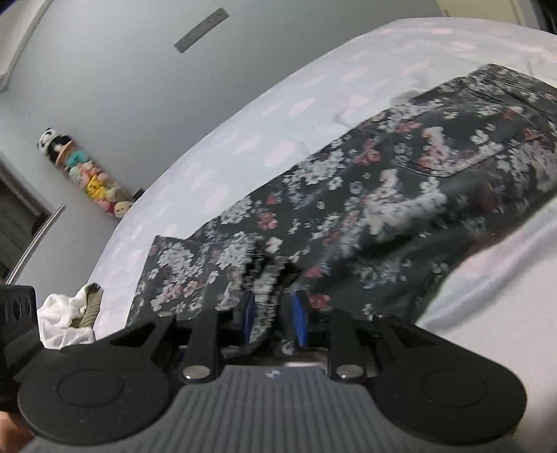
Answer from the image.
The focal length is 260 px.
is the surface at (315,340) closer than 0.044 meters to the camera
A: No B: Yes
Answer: A
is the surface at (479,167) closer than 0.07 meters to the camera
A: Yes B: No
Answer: B
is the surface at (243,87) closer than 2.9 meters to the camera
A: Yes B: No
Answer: A
